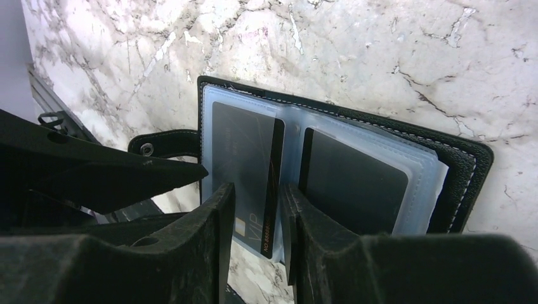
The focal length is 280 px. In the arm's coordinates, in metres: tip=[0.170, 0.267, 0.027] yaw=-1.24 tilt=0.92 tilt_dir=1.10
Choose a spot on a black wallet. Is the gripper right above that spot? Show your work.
Black wallet: pixel (464, 154)
Spot straight below the gripper: (263, 185)
Gap right in the picture ≈ 0.087 m
Gap up in the picture ≈ 0.032 m
Picture right, in the arm's axes = (cos(yaw), sin(yaw)) = (cos(-1.24), sin(-1.24)) = (0.325, -0.946)
Picture up, in the arm's axes = (-sin(yaw), cos(yaw)) = (0.946, 0.325)
Move = gap right × picture right + gap up × picture up = 0.087 × (0.325, -0.946) + 0.032 × (0.946, 0.325) = (0.059, -0.072) m
Goal = tip + move = (0.170, 0.267) + (0.059, -0.072) = (0.229, 0.195) m
Length of the move = √(0.059² + (-0.072)²) = 0.093 m
Lined up (within 0.02 m)? 0.093 ≥ 0.02, so no
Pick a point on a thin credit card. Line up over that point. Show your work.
Thin credit card: pixel (247, 142)
Spot straight below the gripper: (263, 185)
Gap right in the picture ≈ -0.011 m
Gap up in the picture ≈ 0.024 m
Picture right, in the arm's axes = (cos(yaw), sin(yaw)) = (cos(-1.24), sin(-1.24)) = (0.325, -0.946)
Picture up, in the arm's axes = (-sin(yaw), cos(yaw)) = (0.946, 0.325)
Move = gap right × picture right + gap up × picture up = -0.011 × (0.325, -0.946) + 0.024 × (0.946, 0.325) = (0.019, 0.018) m
Goal = tip + move = (0.170, 0.267) + (0.019, 0.018) = (0.189, 0.285) m
Length of the move = √(0.019² + 0.018²) = 0.026 m
Lined up to begin with (within 0.02 m)? 0.026 ≥ 0.02, so no
